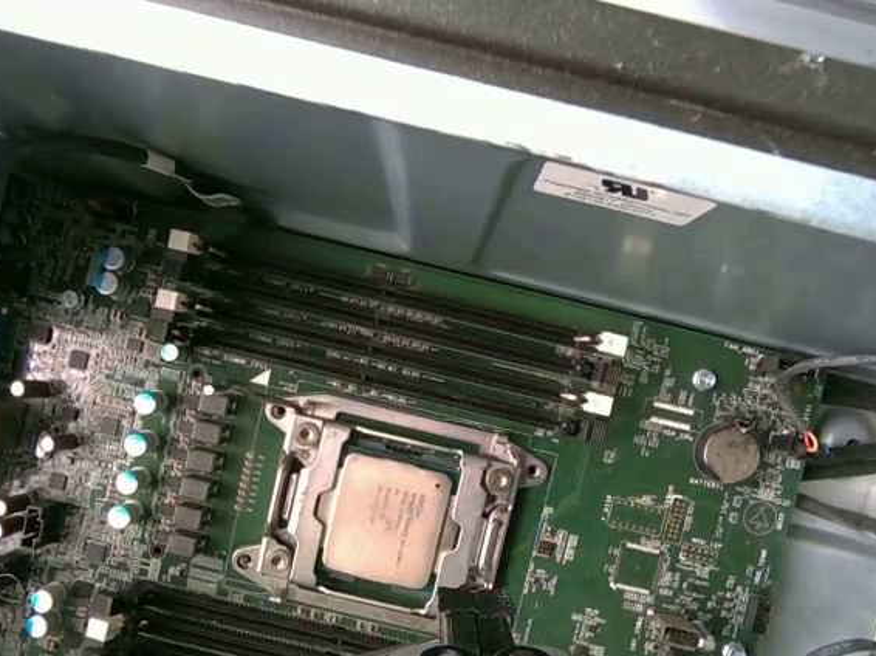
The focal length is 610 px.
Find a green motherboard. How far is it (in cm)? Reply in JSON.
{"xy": [643, 494], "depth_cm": 22.1}
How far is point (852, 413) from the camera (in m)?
0.235
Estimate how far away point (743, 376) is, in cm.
22.0
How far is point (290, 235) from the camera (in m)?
0.218
